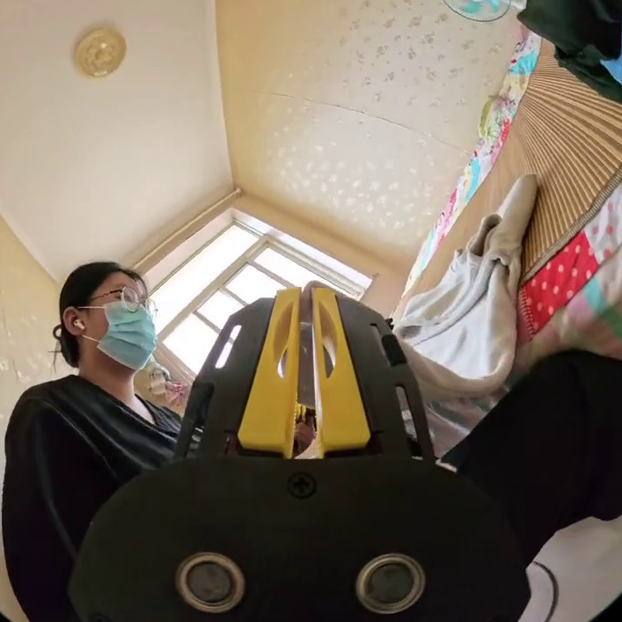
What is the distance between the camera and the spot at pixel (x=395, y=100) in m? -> The scene depth at the spot at pixel (x=395, y=100) is 1.48 m.
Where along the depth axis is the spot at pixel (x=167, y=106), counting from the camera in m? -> Measured from the camera, the spot at pixel (x=167, y=106) is 1.74 m away.
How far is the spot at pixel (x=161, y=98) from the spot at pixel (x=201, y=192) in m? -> The vector from the spot at pixel (x=161, y=98) to the spot at pixel (x=201, y=192) has a length of 1.49 m.
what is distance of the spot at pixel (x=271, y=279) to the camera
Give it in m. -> Relative to the camera, the spot at pixel (x=271, y=279) sits at a depth of 3.17 m.
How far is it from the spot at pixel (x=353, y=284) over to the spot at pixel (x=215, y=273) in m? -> As the crow flies, the spot at pixel (x=353, y=284) to the spot at pixel (x=215, y=273) is 1.93 m.
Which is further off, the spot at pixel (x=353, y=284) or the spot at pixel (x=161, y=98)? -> Comparing the spot at pixel (x=161, y=98) and the spot at pixel (x=353, y=284), the more distant object is the spot at pixel (x=353, y=284).
